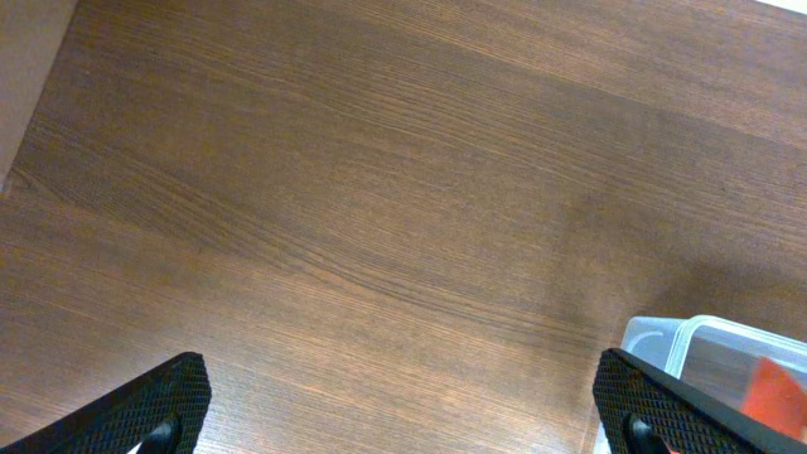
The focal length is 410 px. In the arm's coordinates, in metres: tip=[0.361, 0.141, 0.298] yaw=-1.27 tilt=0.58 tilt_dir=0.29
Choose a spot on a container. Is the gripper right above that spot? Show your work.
Container: at (704, 348)
Spot straight below the gripper: (404, 302)
Gap right in the image ≈ 0.295 m
Gap up in the image ≈ -0.043 m
Image right, in the arm's axes = (cos(yaw), sin(yaw)) = (cos(-1.27), sin(-1.27)) = (0.296, -0.955)
Image up, in the arm's axes = (-sin(yaw), cos(yaw)) = (0.955, 0.296)
Move = gap right × image right + gap up × image up = 0.295 × (0.296, -0.955) + (-0.043) × (0.955, 0.296) = (0.046, -0.294) m
New position = tip + move = (0.361, 0.141) + (0.046, -0.294) = (0.407, -0.153) m
Length of the move = √(0.046² + (-0.294)²) = 0.298 m
Lined up (within 0.02 m)? 0.298 ≥ 0.02, so no
